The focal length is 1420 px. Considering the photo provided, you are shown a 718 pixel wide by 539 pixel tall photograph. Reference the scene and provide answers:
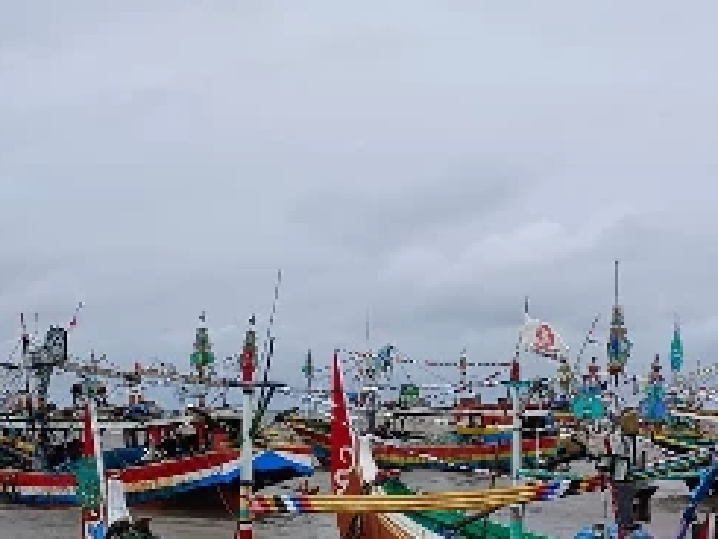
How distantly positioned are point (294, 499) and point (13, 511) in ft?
99.7

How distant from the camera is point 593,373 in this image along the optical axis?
61953mm

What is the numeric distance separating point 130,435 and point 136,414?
10.7 ft

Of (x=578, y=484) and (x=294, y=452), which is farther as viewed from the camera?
(x=294, y=452)

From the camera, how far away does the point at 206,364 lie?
216 feet

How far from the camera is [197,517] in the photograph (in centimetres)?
4664

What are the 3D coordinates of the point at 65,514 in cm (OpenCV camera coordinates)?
(-1012, 846, 4851)

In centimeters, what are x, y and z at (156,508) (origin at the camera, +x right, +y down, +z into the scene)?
(-684, 809, 4768)

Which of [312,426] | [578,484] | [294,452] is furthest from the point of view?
[312,426]

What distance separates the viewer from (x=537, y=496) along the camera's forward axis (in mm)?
21092

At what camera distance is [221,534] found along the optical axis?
41.1 meters

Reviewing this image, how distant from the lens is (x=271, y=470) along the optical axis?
4635cm

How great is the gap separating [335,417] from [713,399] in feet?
101

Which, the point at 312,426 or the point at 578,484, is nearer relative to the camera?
the point at 578,484

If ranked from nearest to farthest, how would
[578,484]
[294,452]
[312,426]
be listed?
[578,484]
[294,452]
[312,426]

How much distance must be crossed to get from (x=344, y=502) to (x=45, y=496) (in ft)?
102

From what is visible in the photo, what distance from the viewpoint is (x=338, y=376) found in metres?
27.8

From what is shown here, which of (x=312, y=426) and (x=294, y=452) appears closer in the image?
(x=294, y=452)

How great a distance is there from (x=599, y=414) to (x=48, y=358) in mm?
27930

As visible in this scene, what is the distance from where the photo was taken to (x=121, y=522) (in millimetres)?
24623

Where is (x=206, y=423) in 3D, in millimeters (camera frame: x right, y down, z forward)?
(-5286, 5342, 48928)

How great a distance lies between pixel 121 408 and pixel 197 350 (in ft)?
15.4

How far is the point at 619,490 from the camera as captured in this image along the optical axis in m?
19.4
